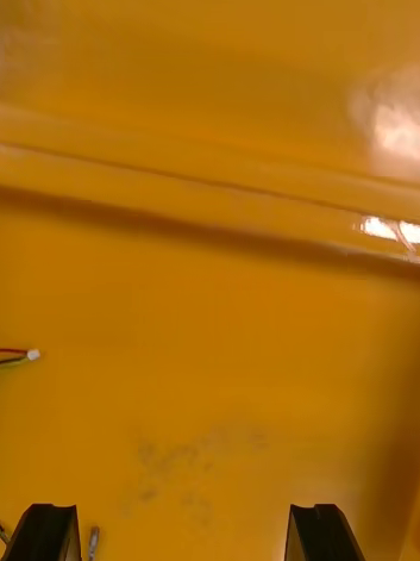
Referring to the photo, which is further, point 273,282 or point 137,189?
point 273,282

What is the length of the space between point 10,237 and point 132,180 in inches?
3.80

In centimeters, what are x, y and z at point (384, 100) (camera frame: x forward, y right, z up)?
(25.3, 9.2, 9.5)

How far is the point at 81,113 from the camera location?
0.237m

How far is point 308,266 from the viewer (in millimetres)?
260

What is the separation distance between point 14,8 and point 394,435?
30.8cm

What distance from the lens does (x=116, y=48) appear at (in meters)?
0.234

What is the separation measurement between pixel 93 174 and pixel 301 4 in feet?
0.487

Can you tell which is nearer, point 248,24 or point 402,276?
point 248,24

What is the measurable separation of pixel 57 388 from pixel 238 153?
160mm

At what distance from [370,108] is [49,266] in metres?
0.188

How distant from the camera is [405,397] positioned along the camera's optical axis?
0.277m

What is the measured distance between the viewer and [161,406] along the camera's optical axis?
26.1 centimetres

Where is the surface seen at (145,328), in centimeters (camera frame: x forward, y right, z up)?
(25.4, -3.5, -2.6)

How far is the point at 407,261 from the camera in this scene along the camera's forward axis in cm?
19.8

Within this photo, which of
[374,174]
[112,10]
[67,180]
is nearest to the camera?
[67,180]

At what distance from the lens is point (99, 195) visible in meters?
0.180

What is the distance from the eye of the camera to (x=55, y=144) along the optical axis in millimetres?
176

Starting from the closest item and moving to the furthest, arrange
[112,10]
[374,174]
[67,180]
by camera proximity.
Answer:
[67,180], [112,10], [374,174]

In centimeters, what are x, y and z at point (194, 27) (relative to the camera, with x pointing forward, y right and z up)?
(23.7, -0.8, 12.7)

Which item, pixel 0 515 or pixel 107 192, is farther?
pixel 0 515

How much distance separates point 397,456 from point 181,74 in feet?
0.814

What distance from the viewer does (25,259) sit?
24.2cm
